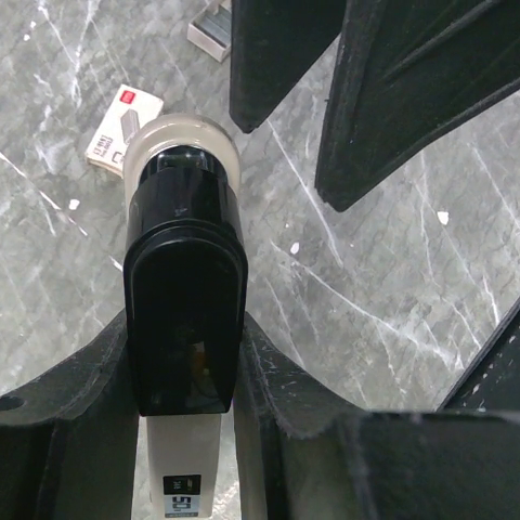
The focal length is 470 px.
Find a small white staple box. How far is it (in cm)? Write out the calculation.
Position in the image: (133, 108)
Edges: (104, 167), (144, 92)
Span in the image = √((144 − 104)² + (167 − 92)²) = 85 px
True span ≈ 5.5 cm
Distance from the camera = focal length × true span ÷ span in the image = 470 × 5.5 ÷ 85 = 30.4 cm
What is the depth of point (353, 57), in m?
0.106
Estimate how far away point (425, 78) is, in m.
0.112
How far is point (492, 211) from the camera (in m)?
0.320
